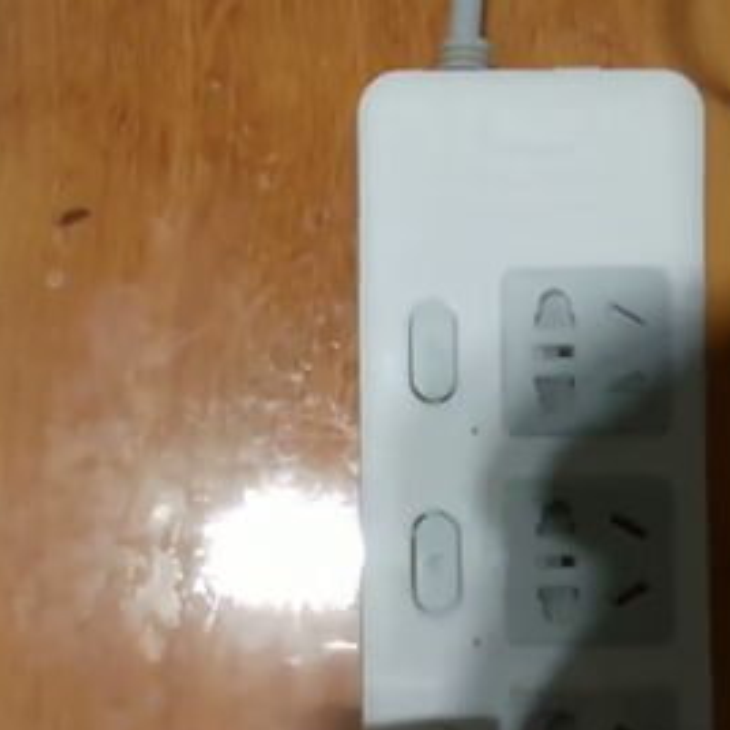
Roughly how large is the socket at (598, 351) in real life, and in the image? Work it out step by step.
Actual size ≈ 3.4 cm
Opposite edges: (502, 351), (671, 351)
Apparent size = 671 − 502 = 169 px
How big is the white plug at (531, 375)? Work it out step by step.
Actual size ≈ 13.0 cm
Opposite edges: (527, 71), (537, 722)
Apparent size = √((537 − 527)² + (722 − 71)²) = 651 px
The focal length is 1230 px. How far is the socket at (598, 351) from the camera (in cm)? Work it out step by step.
Depth = focal length × actual size ÷ apparent size = 1230 × 3.4 ÷ 169 = 24.7 cm
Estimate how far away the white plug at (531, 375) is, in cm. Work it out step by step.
Depth = focal length × actual size ÷ apparent size = 1230 × 13.0 ÷ 651 = 24.6 cm
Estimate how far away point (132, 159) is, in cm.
27.8
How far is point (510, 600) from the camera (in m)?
0.244
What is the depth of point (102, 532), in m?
0.276
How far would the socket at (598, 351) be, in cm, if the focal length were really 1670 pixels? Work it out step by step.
Depth = focal length × actual size ÷ apparent size = 1670 × 3.4 ÷ 169 = 33.6 cm
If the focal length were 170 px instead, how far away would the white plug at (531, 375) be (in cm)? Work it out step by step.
Depth = focal length × actual size ÷ apparent size = 170 × 13.0 ÷ 651 = 3.4 cm
